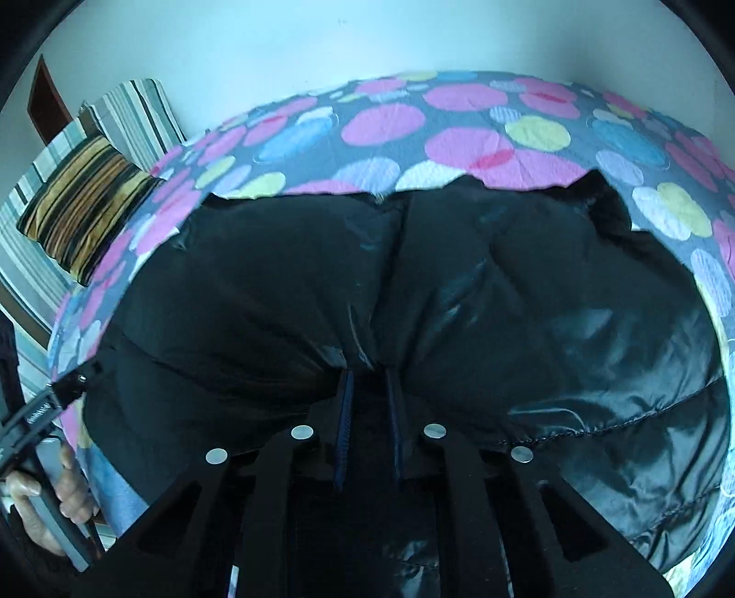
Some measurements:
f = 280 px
Depth reading at point (341,313) (m)?
0.125 m
How distant is point (403,351) from point (151,224) (m)?
0.609 m
please estimate depth for point (167,152)
Use m.
0.757 m
More than 0.2 m between the camera and point (455,287)?
no
From the camera, how far is point (294,302) (m)?
0.128 m
